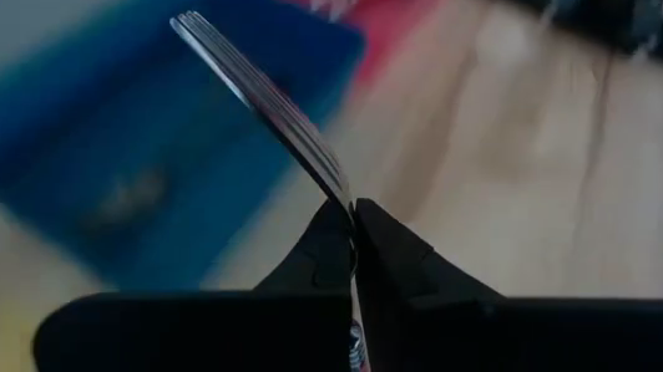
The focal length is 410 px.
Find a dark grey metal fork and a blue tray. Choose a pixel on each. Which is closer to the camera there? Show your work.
Dark grey metal fork: pixel (248, 81), depth ≈ 9.6 cm
Blue tray: pixel (110, 115), depth ≈ 32.4 cm
Compare the depths: 9.6 < 32.4
Closer: dark grey metal fork
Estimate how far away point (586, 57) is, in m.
0.444
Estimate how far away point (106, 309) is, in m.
0.035
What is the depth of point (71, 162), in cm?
29.5
